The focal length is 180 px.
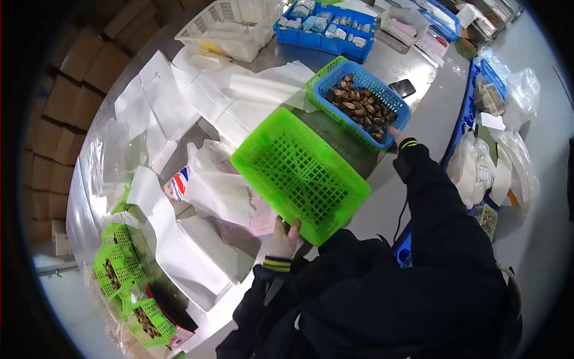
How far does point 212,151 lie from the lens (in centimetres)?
61.7

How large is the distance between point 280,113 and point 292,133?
0.099 meters

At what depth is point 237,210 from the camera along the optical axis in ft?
1.883

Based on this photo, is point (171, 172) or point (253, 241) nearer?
point (253, 241)

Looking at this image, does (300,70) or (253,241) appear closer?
(253,241)

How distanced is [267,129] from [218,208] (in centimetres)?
30.2

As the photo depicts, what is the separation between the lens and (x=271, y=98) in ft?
1.912

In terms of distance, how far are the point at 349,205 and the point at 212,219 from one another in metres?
0.459

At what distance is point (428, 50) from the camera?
0.671m

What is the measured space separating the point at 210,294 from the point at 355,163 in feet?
2.303

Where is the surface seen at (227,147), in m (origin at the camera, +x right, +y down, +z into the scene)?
(-0.255, -0.112, 0.598)

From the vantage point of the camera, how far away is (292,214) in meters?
0.536

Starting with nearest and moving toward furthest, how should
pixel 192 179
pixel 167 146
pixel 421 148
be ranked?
pixel 421 148 < pixel 192 179 < pixel 167 146

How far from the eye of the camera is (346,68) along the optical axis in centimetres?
57.1

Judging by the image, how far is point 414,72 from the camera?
0.661 m

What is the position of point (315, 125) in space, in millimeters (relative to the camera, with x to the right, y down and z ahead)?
(54, -192, 641)

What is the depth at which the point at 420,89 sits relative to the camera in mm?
663

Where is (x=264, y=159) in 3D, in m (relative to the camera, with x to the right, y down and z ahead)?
(-0.115, -0.062, 0.575)

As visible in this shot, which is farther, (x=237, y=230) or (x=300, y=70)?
(x=300, y=70)

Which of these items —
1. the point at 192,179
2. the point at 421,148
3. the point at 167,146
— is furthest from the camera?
the point at 167,146

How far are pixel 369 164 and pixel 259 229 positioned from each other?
0.445 m

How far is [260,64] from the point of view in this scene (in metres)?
0.674

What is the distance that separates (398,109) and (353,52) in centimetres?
31.0
